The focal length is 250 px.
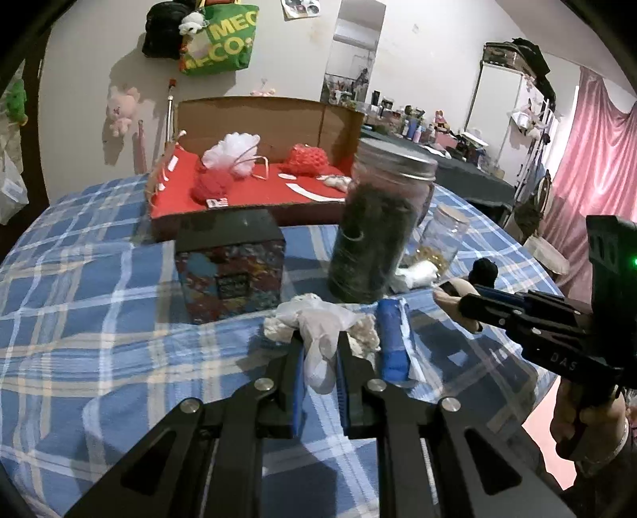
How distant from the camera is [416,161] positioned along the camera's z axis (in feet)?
0.414

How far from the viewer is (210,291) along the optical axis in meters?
0.147

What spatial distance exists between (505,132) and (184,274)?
2.119m

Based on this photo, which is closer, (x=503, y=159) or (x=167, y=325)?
(x=167, y=325)

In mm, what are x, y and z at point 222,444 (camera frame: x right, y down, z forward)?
(-25, 44, 49)

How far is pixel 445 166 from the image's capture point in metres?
0.906

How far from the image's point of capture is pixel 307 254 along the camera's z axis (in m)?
0.243

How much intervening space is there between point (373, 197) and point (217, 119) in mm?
372

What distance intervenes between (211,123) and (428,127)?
1.462 m

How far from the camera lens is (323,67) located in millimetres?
988

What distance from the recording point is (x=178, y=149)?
1.083ft

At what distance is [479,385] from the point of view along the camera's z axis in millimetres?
155

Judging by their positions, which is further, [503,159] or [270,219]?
[503,159]

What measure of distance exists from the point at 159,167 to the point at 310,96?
4.087 ft

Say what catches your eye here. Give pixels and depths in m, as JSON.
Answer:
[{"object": "crumpled translucent white glove", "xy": [318, 330], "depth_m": 0.109}, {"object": "whitish fluffy wad", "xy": [364, 335], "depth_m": 0.130}, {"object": "red pouf", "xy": [212, 186], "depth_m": 0.279}, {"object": "white pouf", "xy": [235, 153], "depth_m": 0.327}, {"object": "patterned box", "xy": [232, 270], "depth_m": 0.144}]

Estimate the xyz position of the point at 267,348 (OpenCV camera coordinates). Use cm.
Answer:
(-3.5, 4.8, 15.8)

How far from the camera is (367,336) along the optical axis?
0.131 metres

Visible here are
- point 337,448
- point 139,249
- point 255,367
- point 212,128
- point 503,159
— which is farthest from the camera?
point 503,159
